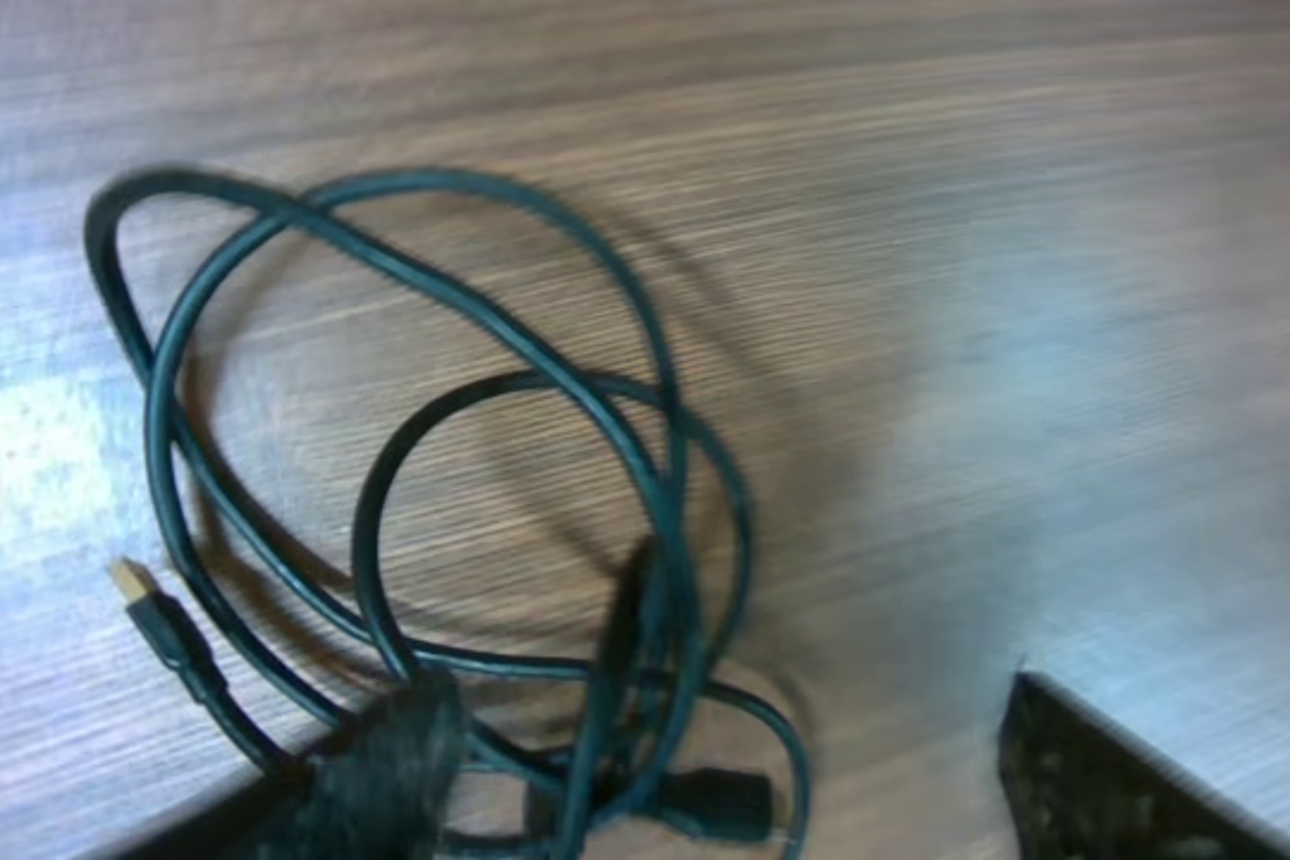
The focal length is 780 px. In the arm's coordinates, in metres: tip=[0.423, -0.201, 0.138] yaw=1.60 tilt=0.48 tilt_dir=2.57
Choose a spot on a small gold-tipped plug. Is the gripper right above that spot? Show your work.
Small gold-tipped plug: pixel (132, 586)
Going straight down, the gripper lands at: (602, 514)
Gap right in the image: about -0.122 m
Gap up in the image: about -0.014 m
Image right, in the arm's axes = (cos(yaw), sin(yaw)) = (cos(1.60), sin(1.60)) = (-0.029, 1.000)
Image up, in the arm's axes = (-sin(yaw), cos(yaw)) = (-1.000, -0.029)
Move = gap right * image right + gap up * image up = -0.122 * (-0.029, 1.000) + (-0.014) * (-1.000, -0.029) = (0.018, -0.122) m
New position = tip + move = (0.423, -0.201) + (0.018, -0.122) = (0.441, -0.323) m
Length of the move = sqrt(0.018^2 + (-0.122)^2) = 0.123 m
Lined up (within 0.02 m)? 0.123 >= 0.02, so no
